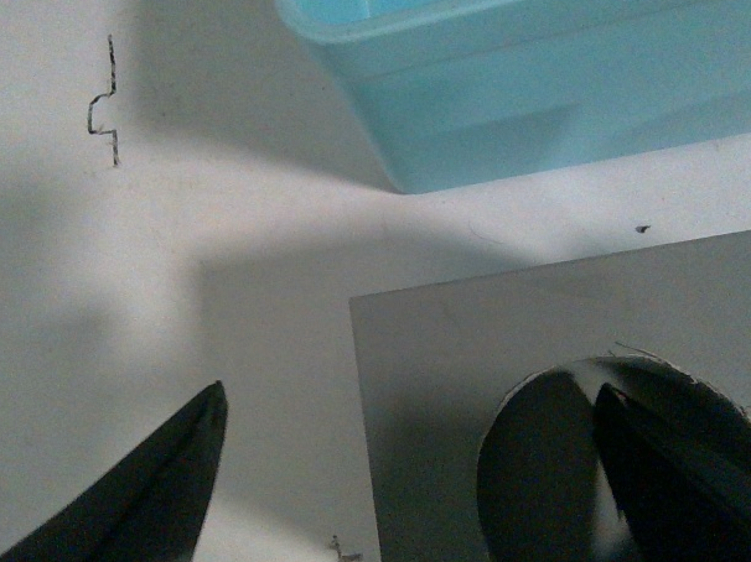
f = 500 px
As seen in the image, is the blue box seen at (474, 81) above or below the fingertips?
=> Above.
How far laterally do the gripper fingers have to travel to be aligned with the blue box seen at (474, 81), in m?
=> 0.019 m right.
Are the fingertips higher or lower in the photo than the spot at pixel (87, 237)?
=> Lower.
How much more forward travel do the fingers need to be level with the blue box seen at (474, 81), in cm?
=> Approx. 4.6 cm.
